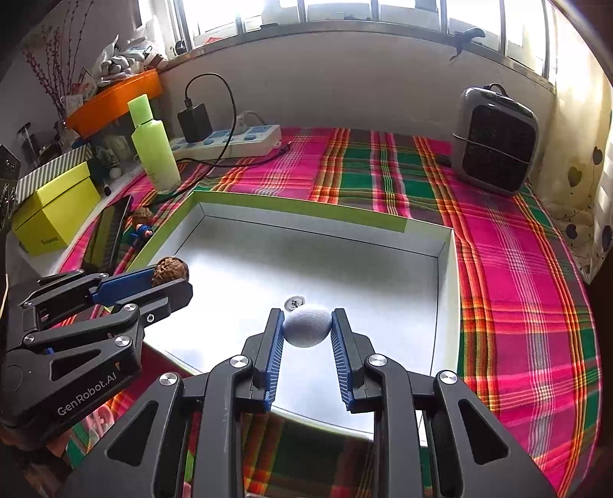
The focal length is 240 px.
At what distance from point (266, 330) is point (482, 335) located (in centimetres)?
15.2

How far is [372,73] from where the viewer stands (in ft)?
1.116

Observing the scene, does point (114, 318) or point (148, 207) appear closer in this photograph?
point (114, 318)

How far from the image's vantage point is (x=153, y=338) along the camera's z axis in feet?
0.507

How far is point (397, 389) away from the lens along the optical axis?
0.061 meters

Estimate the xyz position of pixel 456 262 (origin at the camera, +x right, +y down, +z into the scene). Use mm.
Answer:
(99, 4, 132)

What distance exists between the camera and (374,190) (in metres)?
0.246

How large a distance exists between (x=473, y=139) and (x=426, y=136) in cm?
24.2

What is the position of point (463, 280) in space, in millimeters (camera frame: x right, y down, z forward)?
(132, 20, 163)

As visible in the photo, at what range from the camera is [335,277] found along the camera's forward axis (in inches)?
6.96

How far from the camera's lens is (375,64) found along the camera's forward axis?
1.065ft

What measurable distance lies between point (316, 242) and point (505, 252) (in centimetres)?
19.7

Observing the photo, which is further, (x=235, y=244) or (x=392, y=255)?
(x=235, y=244)

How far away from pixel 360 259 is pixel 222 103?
505mm

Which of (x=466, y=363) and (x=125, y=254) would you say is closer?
(x=466, y=363)

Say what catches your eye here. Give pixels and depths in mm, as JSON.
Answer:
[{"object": "pale grey ball", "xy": [307, 325], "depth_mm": 106}, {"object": "empty white box", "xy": [444, 245], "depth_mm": 161}]

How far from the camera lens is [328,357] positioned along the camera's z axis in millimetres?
140

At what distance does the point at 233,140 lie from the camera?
1.079ft
